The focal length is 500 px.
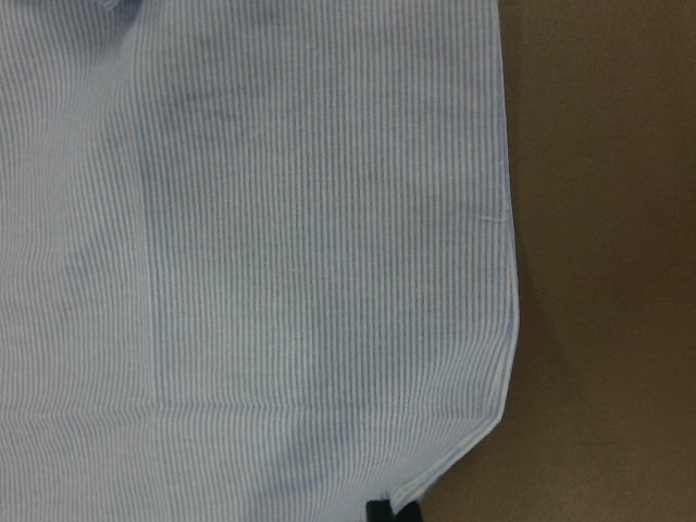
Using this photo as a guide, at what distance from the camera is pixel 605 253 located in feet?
0.647

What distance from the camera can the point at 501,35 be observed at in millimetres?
198

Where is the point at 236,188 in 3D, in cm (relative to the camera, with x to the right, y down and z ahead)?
(-4.7, -3.0, 21.1)

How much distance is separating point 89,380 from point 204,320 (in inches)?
2.36

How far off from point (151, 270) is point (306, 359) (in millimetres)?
76

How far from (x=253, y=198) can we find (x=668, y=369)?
17.9cm

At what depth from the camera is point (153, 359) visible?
0.218m

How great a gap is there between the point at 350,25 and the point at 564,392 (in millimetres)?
171

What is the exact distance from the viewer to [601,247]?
0.197 m

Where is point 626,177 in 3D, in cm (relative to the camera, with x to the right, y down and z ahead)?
(10.8, -3.2, 19.5)

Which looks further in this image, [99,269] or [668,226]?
[99,269]

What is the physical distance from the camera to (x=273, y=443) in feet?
0.692

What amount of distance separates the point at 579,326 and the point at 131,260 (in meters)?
0.188

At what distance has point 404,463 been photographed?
0.677 ft

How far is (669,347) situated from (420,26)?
0.160 meters

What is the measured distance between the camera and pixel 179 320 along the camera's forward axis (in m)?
0.216

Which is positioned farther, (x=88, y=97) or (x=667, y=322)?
(x=88, y=97)

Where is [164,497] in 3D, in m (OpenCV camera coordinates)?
(-0.082, 0.105, 0.222)

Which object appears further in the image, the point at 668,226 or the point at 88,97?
the point at 88,97

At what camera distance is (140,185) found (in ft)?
0.693

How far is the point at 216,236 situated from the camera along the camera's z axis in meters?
0.212
